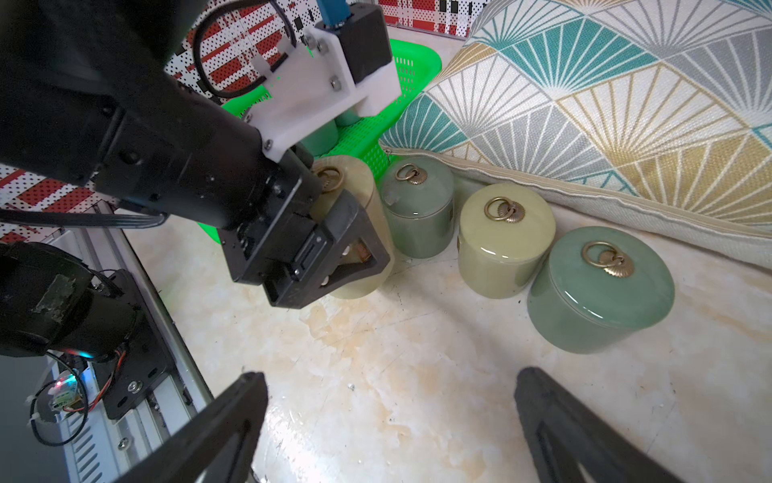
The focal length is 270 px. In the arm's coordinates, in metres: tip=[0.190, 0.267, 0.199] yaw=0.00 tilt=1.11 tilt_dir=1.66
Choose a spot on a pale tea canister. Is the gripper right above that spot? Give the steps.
Pale tea canister: at (372, 195)
Where the gripper would land: (422, 429)
Gap right in the image ≈ -0.014 m
Gap up in the image ≈ 0.110 m
Image right, in the arm's axes = (cos(yaw), sin(yaw)) = (cos(0.00), sin(0.00)) = (1.000, 0.000)
Image up, in the arm's axes = (-sin(yaw), cos(yaw)) = (0.000, 1.000)
Move = gap right · image right + gap up · image up = -0.014 · (1.000, 0.000) + 0.110 · (0.000, 1.000) = (-0.014, 0.110) m
Goal = tip + move = (0.190, 0.267) + (-0.014, 0.110) = (0.176, 0.377) m
Length of the move = √((-0.014)² + 0.110²) = 0.111 m
Lined up (within 0.02 m)? 0.111 ≥ 0.02, so no
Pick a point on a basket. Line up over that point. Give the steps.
Basket: at (417, 63)
Where the gripper would land: (422, 429)
Gap right in the image ≈ 0.027 m
Gap up in the image ≈ 0.430 m
Image right, in the arm's axes = (cos(yaw), sin(yaw)) = (cos(0.00), sin(0.00)) = (1.000, 0.000)
Image up, in the arm's axes = (-sin(yaw), cos(yaw)) = (0.000, 1.000)
Move = gap right · image right + gap up · image up = 0.027 · (1.000, 0.000) + 0.430 · (0.000, 1.000) = (0.027, 0.430) m
Goal = tip + move = (0.190, 0.267) + (0.027, 0.430) = (0.217, 0.697) m
Length of the move = √(0.027² + 0.430²) = 0.431 m
Lined up before moving (within 0.02 m)? 0.431 ≥ 0.02, so no
